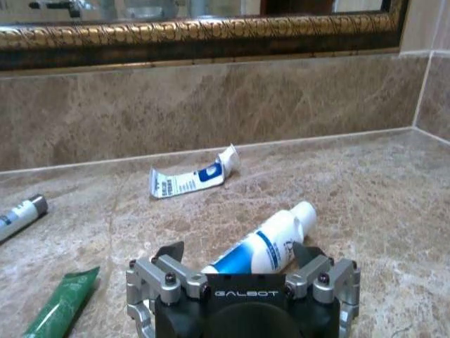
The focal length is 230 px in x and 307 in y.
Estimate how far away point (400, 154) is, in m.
0.422
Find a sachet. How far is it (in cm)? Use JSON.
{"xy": [191, 179], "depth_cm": 37.2}
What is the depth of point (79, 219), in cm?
30.7
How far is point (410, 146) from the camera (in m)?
0.444
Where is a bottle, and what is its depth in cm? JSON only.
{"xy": [262, 245], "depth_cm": 20.8}
